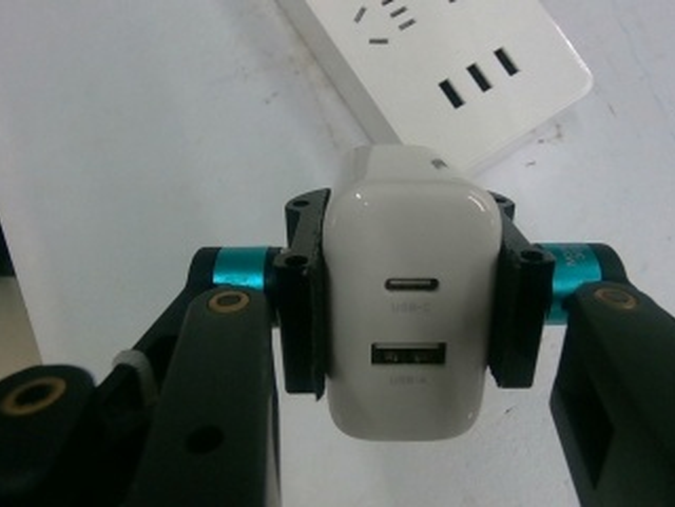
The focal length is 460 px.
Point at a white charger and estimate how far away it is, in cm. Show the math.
Position in the image: (412, 220)
Endpoints: (330, 292), (492, 292)
Size in the image = 492 - 330 = 162 px
Actual size ≈ 3.2 cm
Depth = focal length * actual size / size in the image = 460 * 3.2 / 162 = 9.1 cm
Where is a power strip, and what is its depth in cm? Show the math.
Position in the image: (452, 70)
Endpoints: (336, 85), (589, 85)
Size in the image = 589 - 336 = 253 px
Actual size ≈ 10.6 cm
Depth = focal length * actual size / size in the image = 460 * 10.6 / 253 = 19.3 cm
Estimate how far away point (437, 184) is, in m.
0.085
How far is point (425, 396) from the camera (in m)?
0.096
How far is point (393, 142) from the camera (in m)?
0.186
